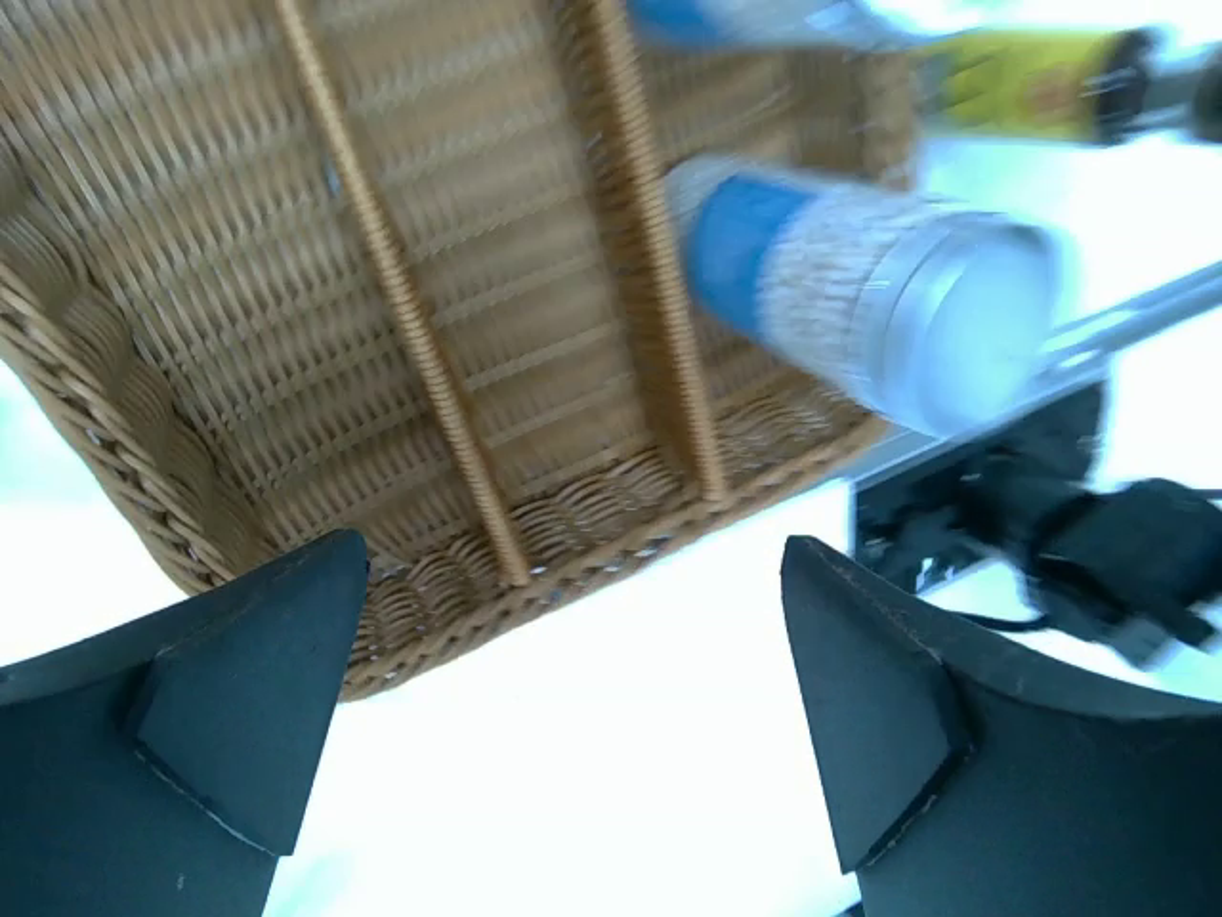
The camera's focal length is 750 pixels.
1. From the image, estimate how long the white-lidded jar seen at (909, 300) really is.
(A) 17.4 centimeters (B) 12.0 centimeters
(B) 12.0 centimeters
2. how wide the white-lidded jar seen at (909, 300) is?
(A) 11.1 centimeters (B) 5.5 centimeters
(B) 5.5 centimeters
